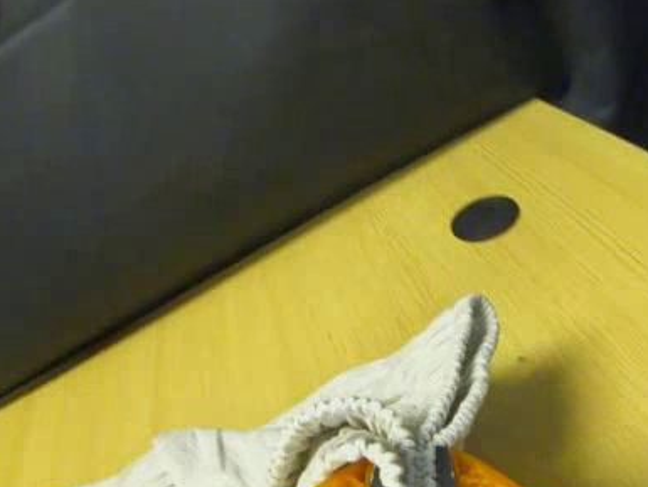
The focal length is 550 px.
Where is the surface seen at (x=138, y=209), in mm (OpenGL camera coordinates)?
(-158, 31, -437)

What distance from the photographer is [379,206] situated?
463 millimetres

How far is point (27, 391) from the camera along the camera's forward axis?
48.3 cm

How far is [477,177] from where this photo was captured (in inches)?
17.29

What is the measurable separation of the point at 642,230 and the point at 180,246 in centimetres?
37.0

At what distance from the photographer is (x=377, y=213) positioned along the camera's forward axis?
0.46 metres

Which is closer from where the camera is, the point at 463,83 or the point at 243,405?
the point at 243,405

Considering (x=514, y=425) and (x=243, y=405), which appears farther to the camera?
(x=243, y=405)

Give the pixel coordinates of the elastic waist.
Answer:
(403, 408)

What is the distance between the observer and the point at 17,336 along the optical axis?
1.496 feet

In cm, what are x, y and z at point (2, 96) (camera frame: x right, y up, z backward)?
(-26.4, 12.9, -36.3)

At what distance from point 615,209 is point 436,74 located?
21.6 cm

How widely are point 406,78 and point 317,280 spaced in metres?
0.21

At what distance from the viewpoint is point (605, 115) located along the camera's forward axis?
0.52 meters

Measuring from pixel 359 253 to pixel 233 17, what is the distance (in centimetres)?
23.6

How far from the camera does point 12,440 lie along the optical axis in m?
0.43

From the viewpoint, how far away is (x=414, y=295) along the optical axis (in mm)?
357
